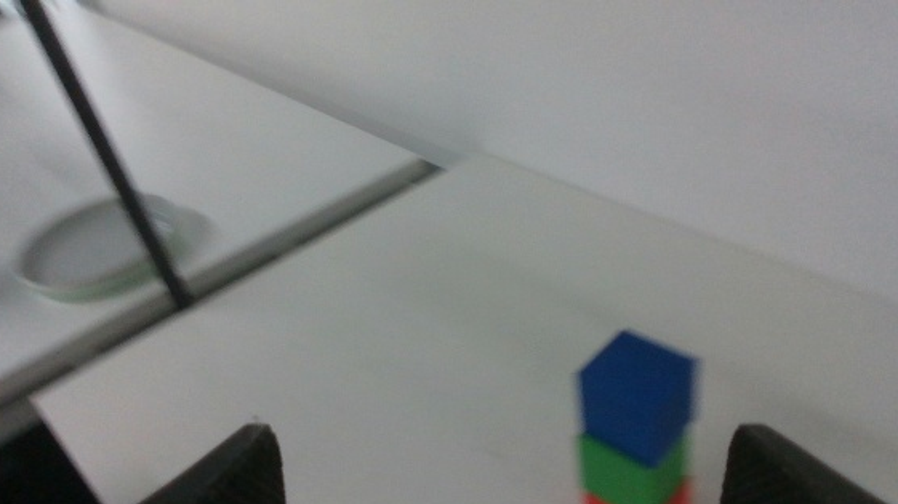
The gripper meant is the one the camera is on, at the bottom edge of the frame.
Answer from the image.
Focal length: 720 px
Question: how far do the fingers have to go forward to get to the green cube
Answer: roughly 26.7cm

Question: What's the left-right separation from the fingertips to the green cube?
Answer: right 9.7cm

